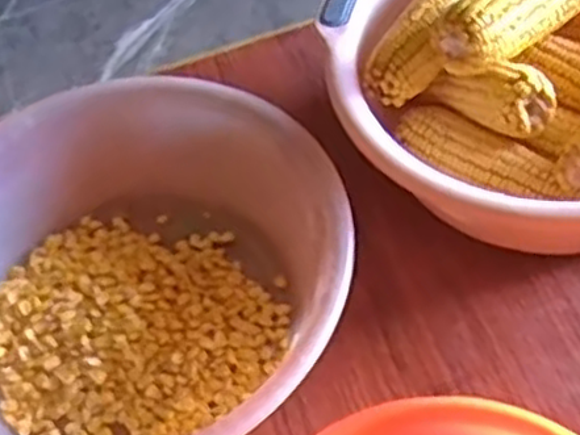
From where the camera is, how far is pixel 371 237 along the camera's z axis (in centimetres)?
58.4

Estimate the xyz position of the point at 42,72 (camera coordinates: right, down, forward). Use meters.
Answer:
(-0.423, -0.248, 1.446)

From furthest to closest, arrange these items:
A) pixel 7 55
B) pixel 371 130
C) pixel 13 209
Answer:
pixel 7 55 → pixel 13 209 → pixel 371 130

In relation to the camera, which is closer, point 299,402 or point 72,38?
point 299,402

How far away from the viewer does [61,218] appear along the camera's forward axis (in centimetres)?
61.4

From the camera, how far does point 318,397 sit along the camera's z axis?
51.8cm

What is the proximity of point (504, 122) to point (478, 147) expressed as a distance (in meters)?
0.025

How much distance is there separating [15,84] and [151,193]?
3.037 feet

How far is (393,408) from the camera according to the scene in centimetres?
47.5

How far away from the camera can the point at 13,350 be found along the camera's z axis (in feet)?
1.806

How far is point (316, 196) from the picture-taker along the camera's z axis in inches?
20.50

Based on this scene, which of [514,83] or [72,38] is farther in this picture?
[72,38]

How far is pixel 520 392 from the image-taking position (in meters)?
0.500

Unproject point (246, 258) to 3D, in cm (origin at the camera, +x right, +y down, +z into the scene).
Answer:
(-3.1, 2.9, 59.4)

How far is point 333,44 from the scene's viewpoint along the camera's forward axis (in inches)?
21.94

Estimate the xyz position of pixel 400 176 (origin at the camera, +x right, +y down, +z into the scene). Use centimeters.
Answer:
(6.5, -2.4, 48.8)

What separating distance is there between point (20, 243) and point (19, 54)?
3.184ft

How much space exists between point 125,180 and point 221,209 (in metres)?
0.075

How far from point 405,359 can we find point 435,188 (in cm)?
11.6

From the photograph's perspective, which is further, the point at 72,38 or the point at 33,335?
the point at 72,38

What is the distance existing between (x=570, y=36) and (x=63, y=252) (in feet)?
1.304

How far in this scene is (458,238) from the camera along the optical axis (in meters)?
0.567

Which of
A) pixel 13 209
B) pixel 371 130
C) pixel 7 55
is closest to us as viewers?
pixel 371 130
